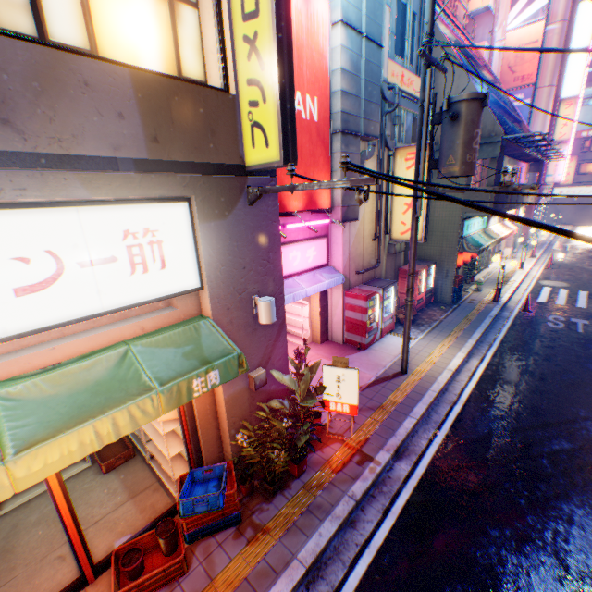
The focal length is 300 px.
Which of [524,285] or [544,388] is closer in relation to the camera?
[544,388]

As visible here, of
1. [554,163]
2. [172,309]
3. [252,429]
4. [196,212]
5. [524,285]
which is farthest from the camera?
[554,163]

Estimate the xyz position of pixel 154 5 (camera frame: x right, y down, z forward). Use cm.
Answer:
(-186, -384, 391)

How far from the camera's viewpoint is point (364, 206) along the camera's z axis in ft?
35.1

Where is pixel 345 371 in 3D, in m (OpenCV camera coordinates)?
(1.09, 1.66, 6.51)

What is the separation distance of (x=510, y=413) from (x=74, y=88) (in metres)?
10.4

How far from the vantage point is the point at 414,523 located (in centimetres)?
518

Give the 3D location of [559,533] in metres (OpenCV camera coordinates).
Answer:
(4.38, 3.95, 4.92)

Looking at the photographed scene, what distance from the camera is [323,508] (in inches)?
208

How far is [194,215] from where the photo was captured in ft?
14.0

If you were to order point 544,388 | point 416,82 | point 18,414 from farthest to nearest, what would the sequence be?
point 416,82 > point 544,388 > point 18,414

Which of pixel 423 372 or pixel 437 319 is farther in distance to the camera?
pixel 437 319

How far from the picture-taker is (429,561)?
4.64 meters

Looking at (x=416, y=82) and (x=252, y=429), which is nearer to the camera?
(x=252, y=429)

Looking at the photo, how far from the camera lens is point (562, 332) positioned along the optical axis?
11.7m

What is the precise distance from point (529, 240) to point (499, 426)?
107 ft

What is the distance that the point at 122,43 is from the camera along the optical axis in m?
3.73

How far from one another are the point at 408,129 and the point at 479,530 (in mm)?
12952

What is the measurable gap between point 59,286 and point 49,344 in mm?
804

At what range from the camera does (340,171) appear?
8578 millimetres

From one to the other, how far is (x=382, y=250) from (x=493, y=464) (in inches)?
321

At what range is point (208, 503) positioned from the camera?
4.43 metres

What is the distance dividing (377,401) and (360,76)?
360 inches
